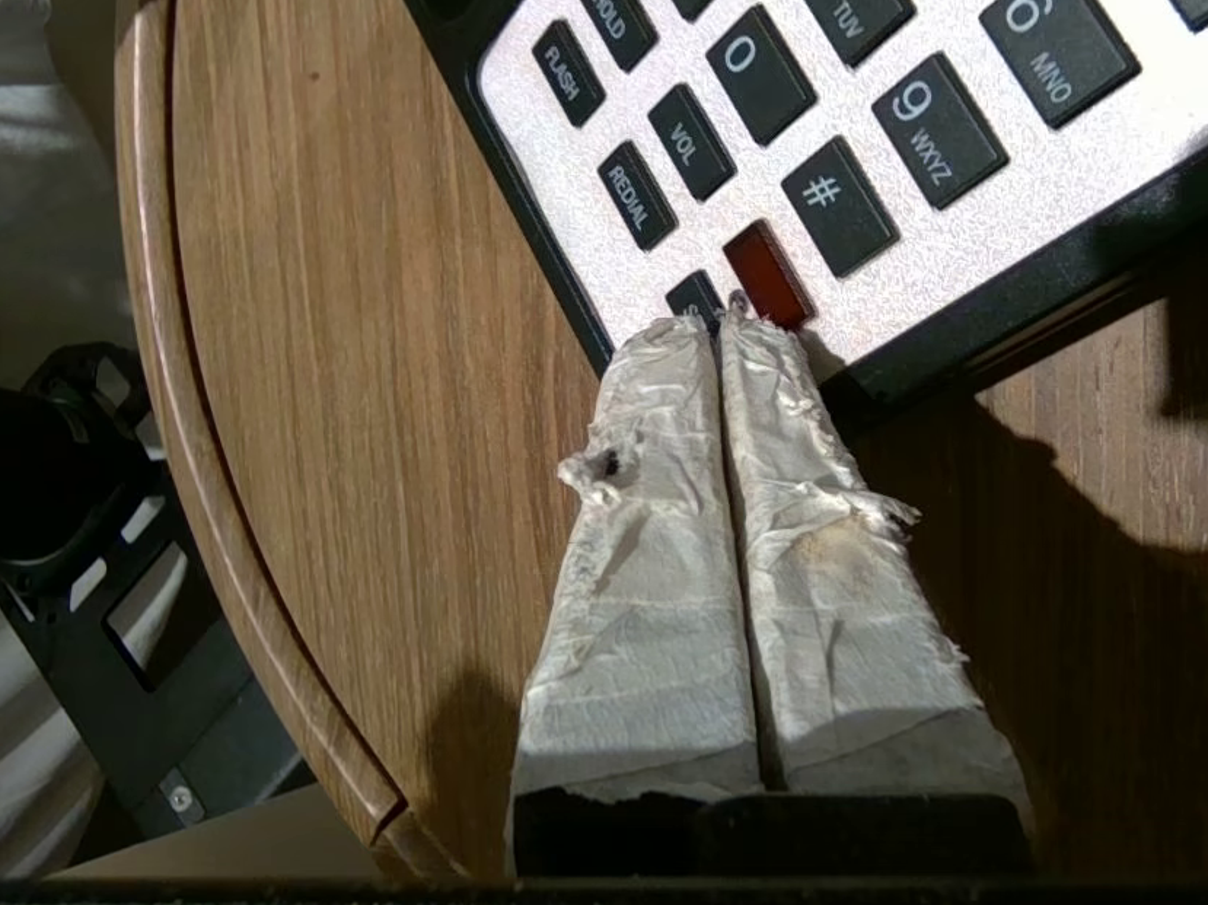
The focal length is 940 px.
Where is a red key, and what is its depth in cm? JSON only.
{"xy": [770, 274], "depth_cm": 12.5}
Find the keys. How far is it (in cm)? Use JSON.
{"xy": [761, 77], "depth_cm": 11.8}
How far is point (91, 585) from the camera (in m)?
0.506
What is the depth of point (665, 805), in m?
0.066
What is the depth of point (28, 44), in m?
0.421
